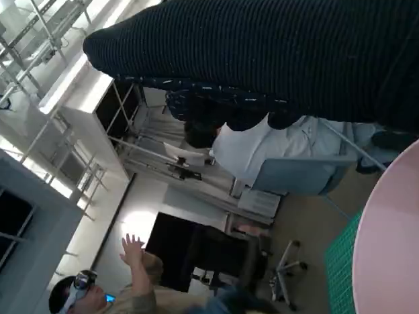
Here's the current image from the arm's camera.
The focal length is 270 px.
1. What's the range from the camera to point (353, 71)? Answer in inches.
About 2.5 inches from the camera.
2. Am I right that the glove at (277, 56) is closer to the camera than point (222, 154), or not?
yes
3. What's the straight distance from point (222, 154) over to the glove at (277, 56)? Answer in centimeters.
Somewhere around 120.6 centimeters.
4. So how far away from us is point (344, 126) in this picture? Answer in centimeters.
The depth is 108.3 centimeters.
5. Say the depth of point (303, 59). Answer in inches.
I'd estimate 2.7 inches.
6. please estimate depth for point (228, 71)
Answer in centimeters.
7.6 centimeters.
